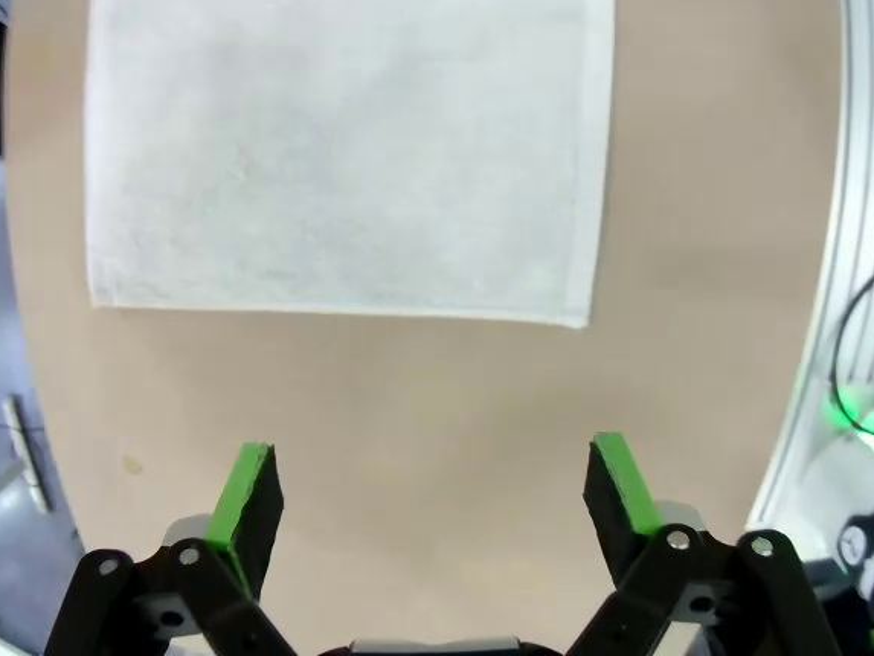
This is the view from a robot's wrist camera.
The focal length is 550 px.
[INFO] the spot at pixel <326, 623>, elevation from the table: 0.000 metres.
